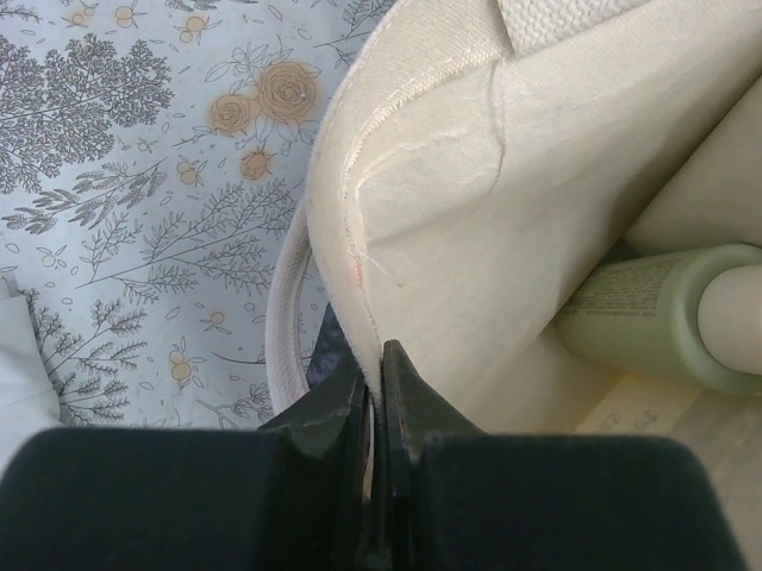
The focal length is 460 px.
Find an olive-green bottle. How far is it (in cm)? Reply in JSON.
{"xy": [668, 315], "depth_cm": 21.0}
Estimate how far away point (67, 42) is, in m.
0.308
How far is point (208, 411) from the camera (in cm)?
30.8
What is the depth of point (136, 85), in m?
0.311
